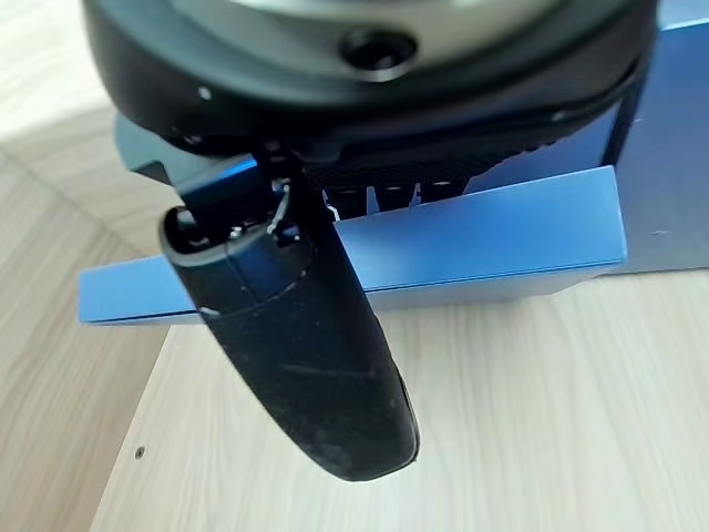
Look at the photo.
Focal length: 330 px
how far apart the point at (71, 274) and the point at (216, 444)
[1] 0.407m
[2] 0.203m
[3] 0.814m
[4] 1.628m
2
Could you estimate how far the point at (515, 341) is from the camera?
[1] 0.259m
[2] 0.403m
1
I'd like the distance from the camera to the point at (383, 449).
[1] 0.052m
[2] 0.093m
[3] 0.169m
2
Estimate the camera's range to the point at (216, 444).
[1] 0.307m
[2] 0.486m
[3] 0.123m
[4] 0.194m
1
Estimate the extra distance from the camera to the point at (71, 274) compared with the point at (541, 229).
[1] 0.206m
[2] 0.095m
1
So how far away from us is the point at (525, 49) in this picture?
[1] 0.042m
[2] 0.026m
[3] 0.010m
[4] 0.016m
1
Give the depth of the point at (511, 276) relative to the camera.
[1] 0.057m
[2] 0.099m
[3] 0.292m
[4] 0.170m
2
